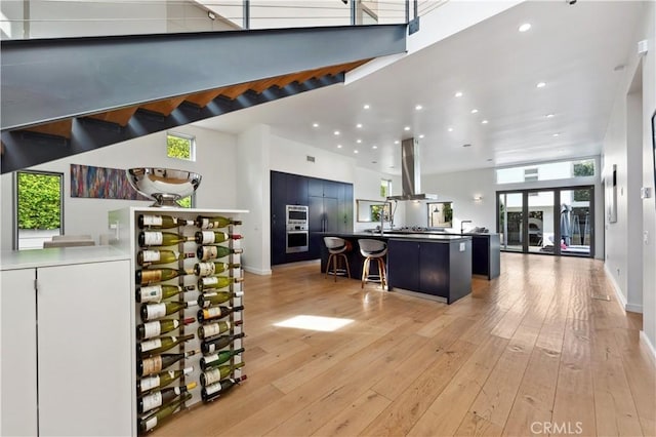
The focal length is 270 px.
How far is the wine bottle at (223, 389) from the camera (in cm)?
177.4
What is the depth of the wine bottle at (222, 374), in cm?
177.9
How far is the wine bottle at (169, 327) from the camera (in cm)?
151.5
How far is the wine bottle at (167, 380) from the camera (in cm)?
155.5
